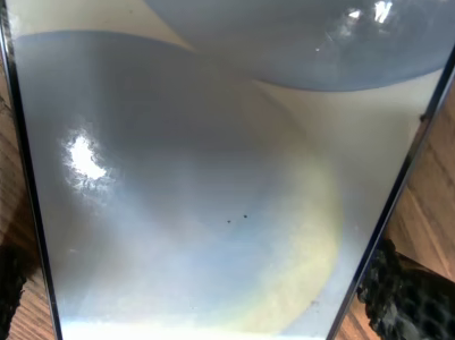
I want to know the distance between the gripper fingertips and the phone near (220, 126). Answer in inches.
Roughly 1.8 in
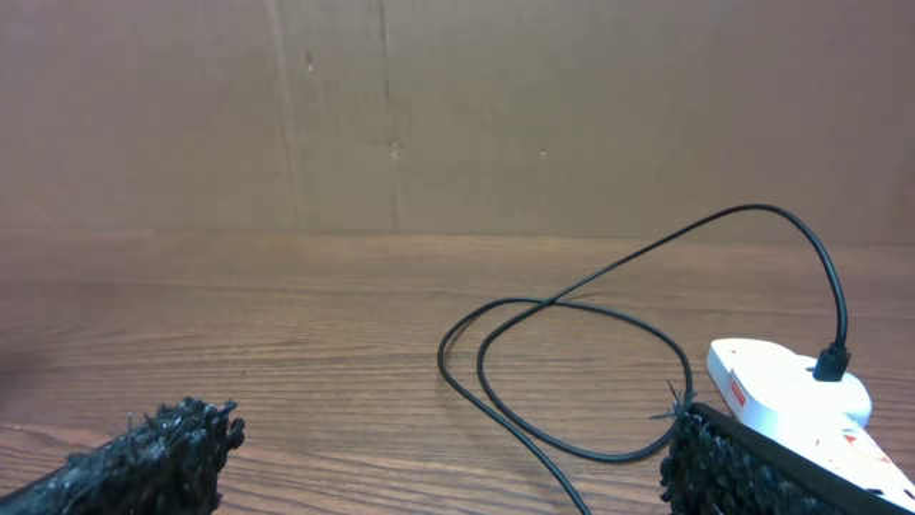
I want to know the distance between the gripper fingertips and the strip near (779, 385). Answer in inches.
Roughly 10.9 in
